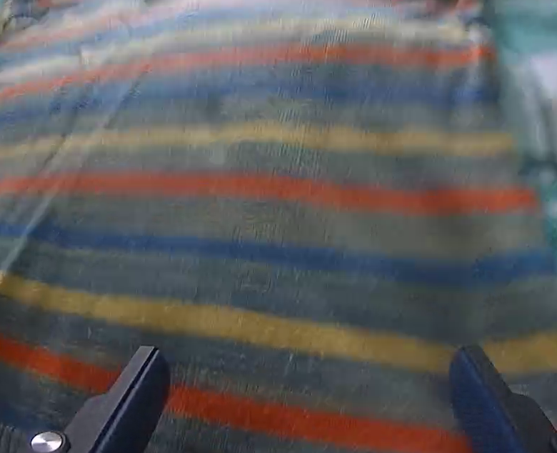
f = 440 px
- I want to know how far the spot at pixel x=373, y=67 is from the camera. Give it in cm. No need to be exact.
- Depth: 18 cm.
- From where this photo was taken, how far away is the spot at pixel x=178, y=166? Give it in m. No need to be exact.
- Around 0.17 m.
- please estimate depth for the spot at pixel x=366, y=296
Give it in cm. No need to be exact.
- 13 cm from the camera.
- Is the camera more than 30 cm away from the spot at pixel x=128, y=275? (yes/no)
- no
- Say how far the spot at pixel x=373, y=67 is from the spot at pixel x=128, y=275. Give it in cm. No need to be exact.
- Looks like 13 cm.
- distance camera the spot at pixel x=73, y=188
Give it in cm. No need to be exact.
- It's about 17 cm away.
